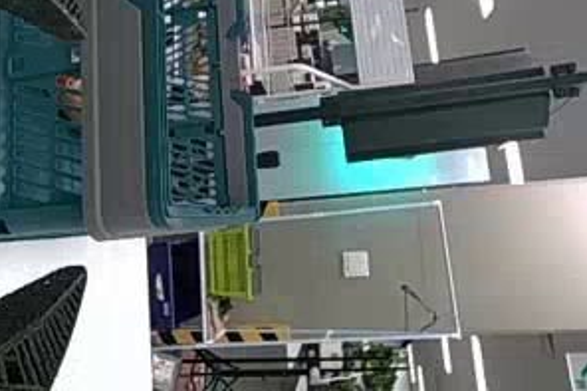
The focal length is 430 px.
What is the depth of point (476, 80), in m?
1.491
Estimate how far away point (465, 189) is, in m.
2.134
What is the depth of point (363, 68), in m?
1.605
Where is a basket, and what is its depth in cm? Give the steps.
Location: (229, 241)
Endpoints: (209, 263), (250, 263)
Span in pixels = 250 - 209 = 41 px
Physical span: about 20.1 cm
Depth = focal length * physical span / span in pixels = 430 * 20.1 / 41 = 210.8 cm
